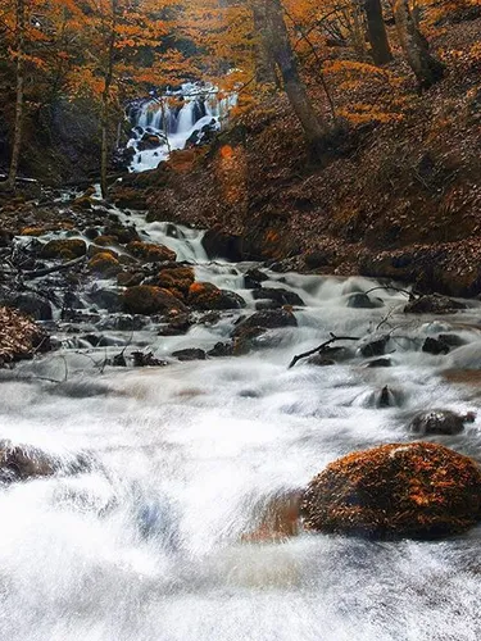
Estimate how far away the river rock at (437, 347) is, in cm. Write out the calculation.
Edge pixels: (421, 347), (450, 348)
Actual size ≈ 36.9 cm
Apparent size = √((450 − 421)² + (348 − 347)²) = 29 px
Focal length ≈ 580 px
Depth = focal length × actual size ÷ apparent size = 580 × 36.9 ÷ 29 = 738.0 cm
